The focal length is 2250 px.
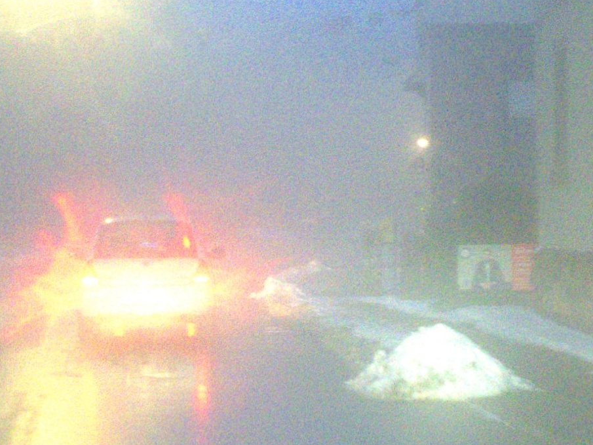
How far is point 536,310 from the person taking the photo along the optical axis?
28018mm

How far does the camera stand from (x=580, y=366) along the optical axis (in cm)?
1981

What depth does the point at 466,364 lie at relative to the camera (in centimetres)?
1744

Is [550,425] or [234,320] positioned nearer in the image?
[550,425]

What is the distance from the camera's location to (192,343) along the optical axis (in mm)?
24866

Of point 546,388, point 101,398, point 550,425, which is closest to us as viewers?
point 550,425

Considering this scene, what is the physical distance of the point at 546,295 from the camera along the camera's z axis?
93.5 feet

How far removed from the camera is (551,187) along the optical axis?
2937 cm

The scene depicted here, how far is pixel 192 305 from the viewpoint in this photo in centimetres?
2483

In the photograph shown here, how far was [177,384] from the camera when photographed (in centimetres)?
2479

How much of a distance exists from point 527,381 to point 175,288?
787 centimetres

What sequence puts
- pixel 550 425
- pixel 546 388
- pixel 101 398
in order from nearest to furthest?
1. pixel 550 425
2. pixel 546 388
3. pixel 101 398

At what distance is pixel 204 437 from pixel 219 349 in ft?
3.23

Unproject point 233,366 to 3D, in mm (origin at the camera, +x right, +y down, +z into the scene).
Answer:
(-697, 1596, 24971)

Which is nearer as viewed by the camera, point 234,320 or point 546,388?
point 546,388

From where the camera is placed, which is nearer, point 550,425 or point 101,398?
point 550,425

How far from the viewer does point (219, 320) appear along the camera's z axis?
24.9 meters

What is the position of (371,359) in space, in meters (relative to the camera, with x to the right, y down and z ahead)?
(0.71, 1.29, 21.18)

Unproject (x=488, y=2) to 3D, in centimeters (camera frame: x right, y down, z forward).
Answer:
(355, -404, 4167)

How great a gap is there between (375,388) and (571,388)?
157cm

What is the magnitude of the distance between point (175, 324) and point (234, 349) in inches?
27.9

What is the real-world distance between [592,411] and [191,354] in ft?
30.2

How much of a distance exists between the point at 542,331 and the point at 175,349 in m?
4.05
